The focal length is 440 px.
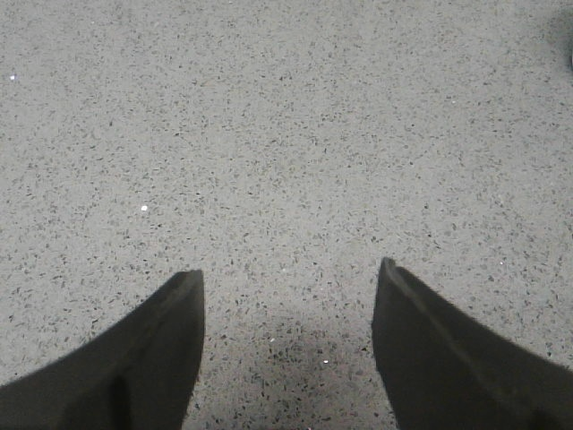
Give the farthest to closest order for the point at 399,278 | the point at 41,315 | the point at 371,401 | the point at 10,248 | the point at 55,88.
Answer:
the point at 55,88 → the point at 10,248 → the point at 41,315 → the point at 371,401 → the point at 399,278

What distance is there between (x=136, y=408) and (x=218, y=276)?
17.8 centimetres

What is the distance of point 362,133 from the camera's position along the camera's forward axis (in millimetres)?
303

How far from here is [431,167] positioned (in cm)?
28.9

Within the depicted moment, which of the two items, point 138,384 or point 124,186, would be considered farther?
point 124,186

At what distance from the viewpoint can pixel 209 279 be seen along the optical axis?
0.253m

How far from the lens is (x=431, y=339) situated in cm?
8.6

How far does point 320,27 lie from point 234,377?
27.0 centimetres

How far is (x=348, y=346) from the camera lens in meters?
0.234

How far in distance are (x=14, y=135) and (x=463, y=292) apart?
30.9 centimetres

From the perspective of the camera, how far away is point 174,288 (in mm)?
104

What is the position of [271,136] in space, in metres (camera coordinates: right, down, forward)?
(-0.011, -0.040, 0.304)

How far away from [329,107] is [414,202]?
0.092 m

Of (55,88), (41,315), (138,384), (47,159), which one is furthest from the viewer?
(55,88)

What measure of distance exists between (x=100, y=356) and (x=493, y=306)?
0.224m

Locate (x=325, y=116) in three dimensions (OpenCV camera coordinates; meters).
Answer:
(0.027, -0.055, 0.311)

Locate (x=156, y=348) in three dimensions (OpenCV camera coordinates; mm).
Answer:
(-25, 29, 85)

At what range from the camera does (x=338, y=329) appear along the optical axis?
23.9cm

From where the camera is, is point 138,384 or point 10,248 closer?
point 138,384

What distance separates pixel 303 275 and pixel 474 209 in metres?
0.115

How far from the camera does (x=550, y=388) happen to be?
0.216 feet

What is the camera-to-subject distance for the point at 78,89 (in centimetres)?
32.8

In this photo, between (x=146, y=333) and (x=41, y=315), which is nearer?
(x=146, y=333)
